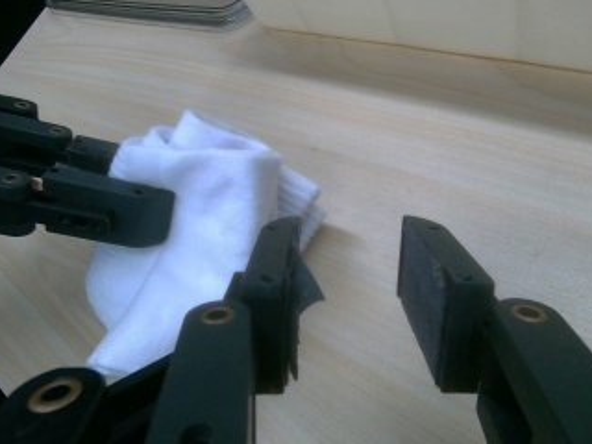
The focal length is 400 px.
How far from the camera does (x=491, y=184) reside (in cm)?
15.8

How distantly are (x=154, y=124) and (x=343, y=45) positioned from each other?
129mm

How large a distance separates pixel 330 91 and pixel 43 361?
214 mm

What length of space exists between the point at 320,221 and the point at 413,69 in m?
0.089

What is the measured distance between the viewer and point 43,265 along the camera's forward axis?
0.841 feet

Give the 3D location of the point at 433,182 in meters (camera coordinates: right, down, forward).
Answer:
(0.059, -0.017, 0.169)

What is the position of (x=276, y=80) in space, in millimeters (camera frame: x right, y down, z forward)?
(-11, -81, 231)

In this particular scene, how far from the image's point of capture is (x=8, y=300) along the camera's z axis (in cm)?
25.8

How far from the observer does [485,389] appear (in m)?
0.067

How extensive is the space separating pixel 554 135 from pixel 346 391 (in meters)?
0.129

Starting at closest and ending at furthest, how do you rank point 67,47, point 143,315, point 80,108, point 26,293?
point 143,315 < point 26,293 < point 80,108 < point 67,47

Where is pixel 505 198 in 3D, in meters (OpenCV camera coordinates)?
(0.082, -0.009, 0.154)

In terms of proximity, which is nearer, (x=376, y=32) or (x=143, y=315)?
(x=143, y=315)

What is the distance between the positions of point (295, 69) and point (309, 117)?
3.7cm

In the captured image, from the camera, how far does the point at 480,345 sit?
6.7 centimetres

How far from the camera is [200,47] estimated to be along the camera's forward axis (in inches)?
10.75

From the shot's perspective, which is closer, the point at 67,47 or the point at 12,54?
the point at 67,47

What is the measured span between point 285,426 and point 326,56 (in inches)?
7.26

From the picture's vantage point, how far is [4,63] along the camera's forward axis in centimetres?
39.3

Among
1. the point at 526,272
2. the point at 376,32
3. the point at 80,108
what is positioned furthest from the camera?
the point at 80,108

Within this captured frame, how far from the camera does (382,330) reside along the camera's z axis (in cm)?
15.5

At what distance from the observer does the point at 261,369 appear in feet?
0.250

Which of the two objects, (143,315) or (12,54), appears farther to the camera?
(12,54)
